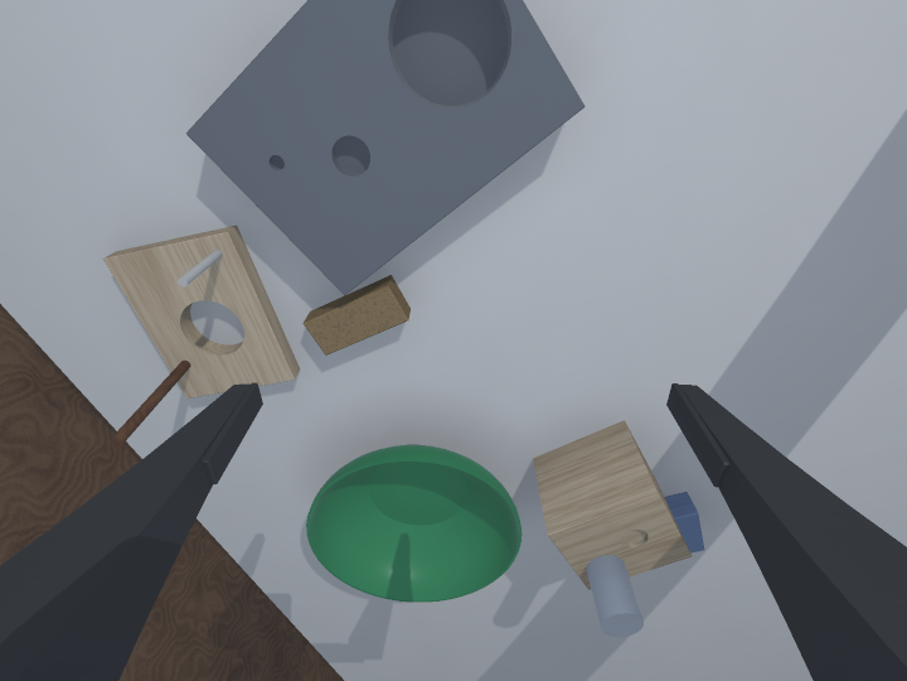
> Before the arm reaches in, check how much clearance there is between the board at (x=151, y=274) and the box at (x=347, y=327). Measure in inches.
0.8in
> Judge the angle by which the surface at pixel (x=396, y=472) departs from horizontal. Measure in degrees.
0°
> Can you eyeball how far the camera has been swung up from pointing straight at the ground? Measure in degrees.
30°
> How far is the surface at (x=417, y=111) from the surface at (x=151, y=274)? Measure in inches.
6.6in
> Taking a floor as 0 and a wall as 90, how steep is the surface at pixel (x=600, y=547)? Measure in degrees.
0°
